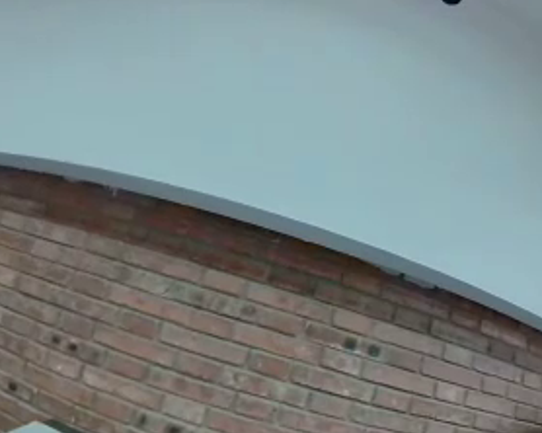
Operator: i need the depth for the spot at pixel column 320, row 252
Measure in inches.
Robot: It's roughly 31.6 inches from the lens.
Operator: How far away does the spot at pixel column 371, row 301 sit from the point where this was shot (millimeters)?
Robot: The spot at pixel column 371, row 301 sits about 758 millimeters away.
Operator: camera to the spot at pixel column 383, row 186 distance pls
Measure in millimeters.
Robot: The camera is 745 millimeters from the spot at pixel column 383, row 186.
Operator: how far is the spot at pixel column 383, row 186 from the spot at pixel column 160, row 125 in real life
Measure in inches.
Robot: About 22.9 inches.
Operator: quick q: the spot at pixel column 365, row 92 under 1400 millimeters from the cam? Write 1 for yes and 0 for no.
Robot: 1
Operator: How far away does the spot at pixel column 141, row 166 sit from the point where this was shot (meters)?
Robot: The camera is 0.711 meters from the spot at pixel column 141, row 166.
